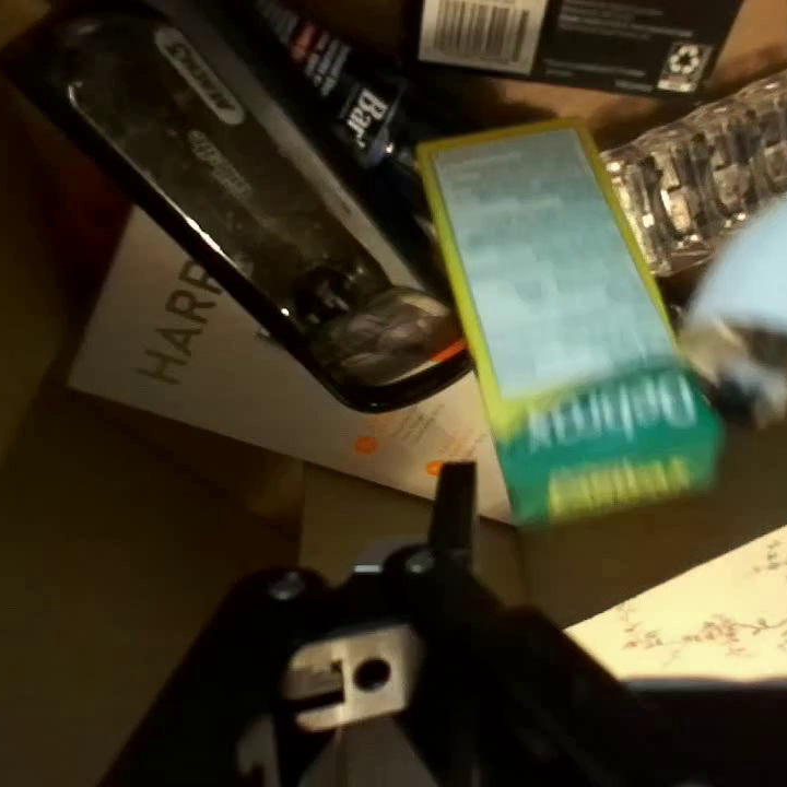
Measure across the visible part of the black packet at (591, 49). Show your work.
Physical size ≈ 8.9 cm
Edges: (409, 49), (720, 49)
Size in pixels = 720 − 409 = 311 px
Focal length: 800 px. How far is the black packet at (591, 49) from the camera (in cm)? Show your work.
Distance = focal length × physical size ÷ size in pixels = 800 × 8.9 ÷ 311 = 22.9 cm
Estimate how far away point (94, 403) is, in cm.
30.4
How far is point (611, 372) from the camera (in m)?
0.19
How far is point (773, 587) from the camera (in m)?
0.46
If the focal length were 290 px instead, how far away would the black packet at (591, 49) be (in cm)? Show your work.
Distance = focal length × physical size ÷ size in pixels = 290 × 8.9 ÷ 311 = 8.3 cm
